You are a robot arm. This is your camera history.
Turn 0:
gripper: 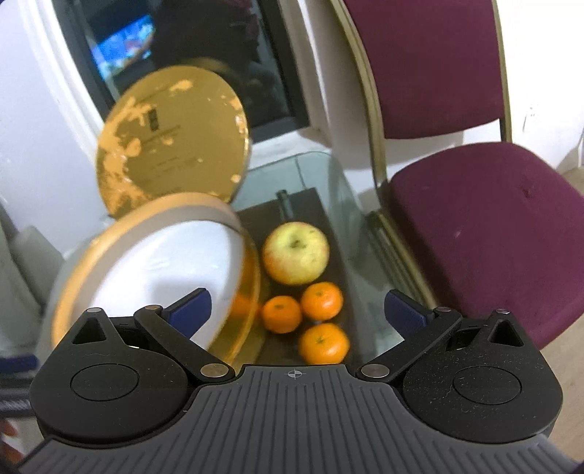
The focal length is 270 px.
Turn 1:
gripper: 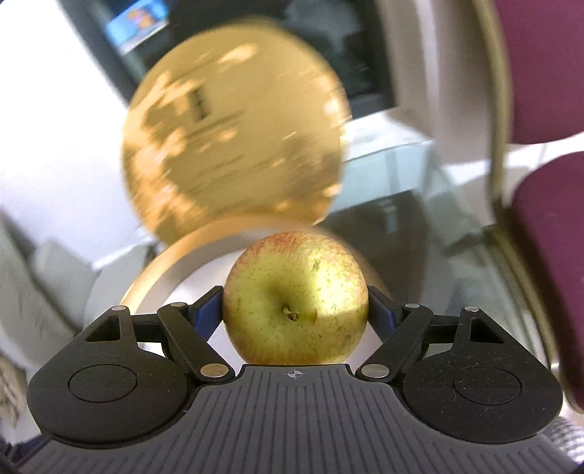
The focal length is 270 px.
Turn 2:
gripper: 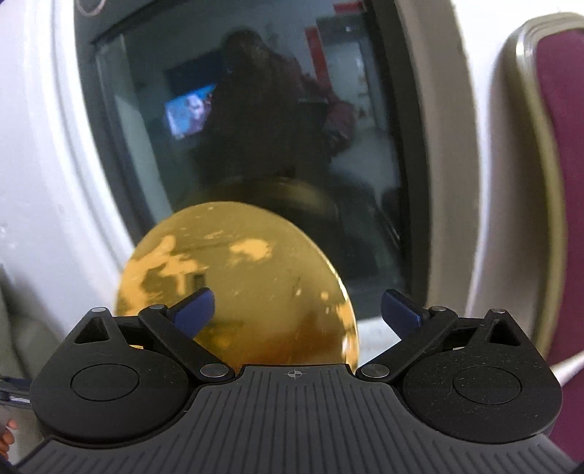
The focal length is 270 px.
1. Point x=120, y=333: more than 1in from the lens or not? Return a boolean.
True
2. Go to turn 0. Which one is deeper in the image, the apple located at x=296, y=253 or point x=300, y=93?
Point x=300, y=93
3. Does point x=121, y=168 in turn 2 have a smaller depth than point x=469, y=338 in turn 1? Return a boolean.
False
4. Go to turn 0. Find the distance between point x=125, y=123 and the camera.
17.3in
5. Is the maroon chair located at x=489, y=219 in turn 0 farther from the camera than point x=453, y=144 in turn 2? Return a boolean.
True
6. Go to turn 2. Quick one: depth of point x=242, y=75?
12.5in
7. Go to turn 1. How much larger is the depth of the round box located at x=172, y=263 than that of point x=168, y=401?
11.1in
